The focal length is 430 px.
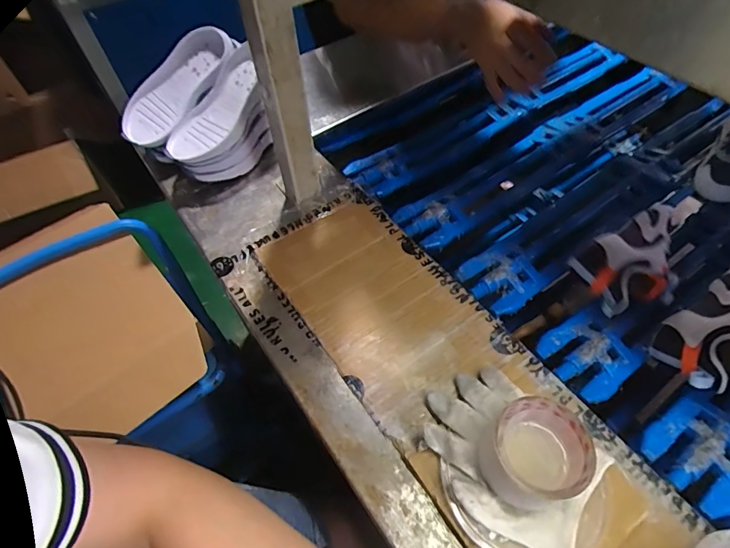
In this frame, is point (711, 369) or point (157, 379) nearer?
point (711, 369)

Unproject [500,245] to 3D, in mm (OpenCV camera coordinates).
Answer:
(195, -40, 618)

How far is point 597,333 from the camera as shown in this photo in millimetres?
528

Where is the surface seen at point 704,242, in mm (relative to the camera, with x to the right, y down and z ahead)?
(483, -45, 609)

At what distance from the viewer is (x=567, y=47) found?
949 mm

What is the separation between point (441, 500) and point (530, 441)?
97mm

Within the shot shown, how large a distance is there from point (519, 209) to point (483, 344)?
1.703ft

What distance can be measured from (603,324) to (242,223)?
0.499 m

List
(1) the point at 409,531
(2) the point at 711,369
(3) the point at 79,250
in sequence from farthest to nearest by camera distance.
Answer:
(3) the point at 79,250
(2) the point at 711,369
(1) the point at 409,531

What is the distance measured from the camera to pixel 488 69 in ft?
2.223

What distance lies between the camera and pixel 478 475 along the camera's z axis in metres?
0.390

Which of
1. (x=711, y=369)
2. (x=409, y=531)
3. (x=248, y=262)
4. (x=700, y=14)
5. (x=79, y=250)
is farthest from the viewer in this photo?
(x=79, y=250)

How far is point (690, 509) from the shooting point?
38.6 centimetres

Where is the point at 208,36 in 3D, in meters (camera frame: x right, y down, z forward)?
(-0.245, -0.371, 0.670)

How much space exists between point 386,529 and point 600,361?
31.3 cm

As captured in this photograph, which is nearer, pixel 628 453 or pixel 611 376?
pixel 628 453

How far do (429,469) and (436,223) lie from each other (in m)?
0.367

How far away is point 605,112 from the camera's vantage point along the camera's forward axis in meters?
0.805

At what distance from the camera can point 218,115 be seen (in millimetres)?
646

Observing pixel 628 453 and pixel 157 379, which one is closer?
pixel 628 453

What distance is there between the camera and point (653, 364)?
2.317ft

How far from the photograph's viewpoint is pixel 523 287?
1.901 feet

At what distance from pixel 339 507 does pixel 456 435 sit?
33.5cm
